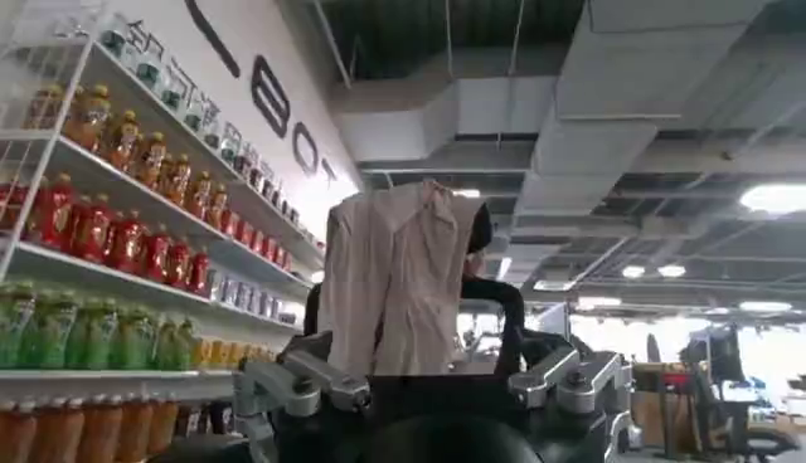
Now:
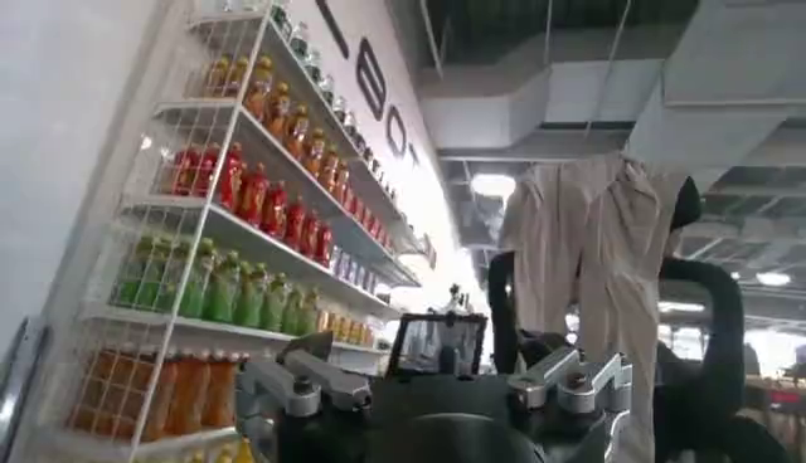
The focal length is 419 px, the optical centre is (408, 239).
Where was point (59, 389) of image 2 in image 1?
out of view
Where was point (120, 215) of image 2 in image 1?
out of view
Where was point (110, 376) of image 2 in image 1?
out of view
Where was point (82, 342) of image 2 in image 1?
out of view
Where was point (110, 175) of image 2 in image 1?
out of view
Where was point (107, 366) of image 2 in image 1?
out of view
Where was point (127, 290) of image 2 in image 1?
out of view
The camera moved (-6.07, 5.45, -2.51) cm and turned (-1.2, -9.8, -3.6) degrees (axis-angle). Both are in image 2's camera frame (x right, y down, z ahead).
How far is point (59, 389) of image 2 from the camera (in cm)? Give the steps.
Match in image 1: out of view, so can't triangulate
Estimated depth ~ 92.4 cm
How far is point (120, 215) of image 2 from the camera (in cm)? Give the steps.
Match in image 1: out of view, so can't triangulate
Estimated depth ~ 101.8 cm
